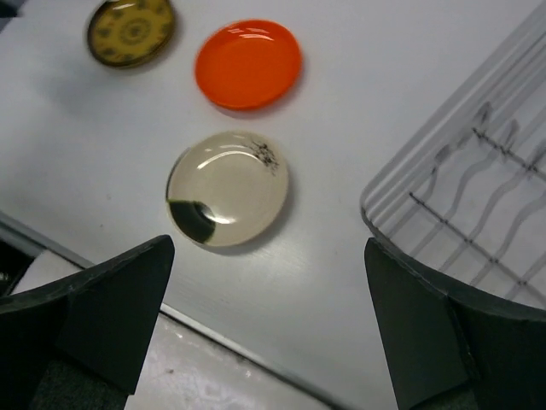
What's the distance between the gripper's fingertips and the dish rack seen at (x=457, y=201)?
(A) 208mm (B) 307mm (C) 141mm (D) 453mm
B
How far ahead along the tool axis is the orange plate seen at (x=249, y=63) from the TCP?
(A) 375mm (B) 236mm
A
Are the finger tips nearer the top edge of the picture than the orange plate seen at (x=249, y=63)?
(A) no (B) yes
A
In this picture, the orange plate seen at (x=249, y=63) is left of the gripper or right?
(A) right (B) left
B
